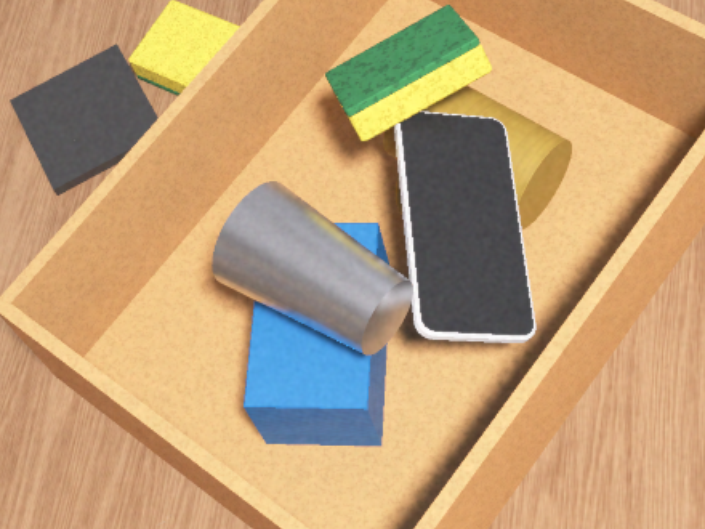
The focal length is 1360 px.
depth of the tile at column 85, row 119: 101.4 cm.
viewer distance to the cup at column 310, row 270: 78.1 cm.
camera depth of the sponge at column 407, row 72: 83.8 cm.
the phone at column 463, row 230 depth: 83.3 cm.
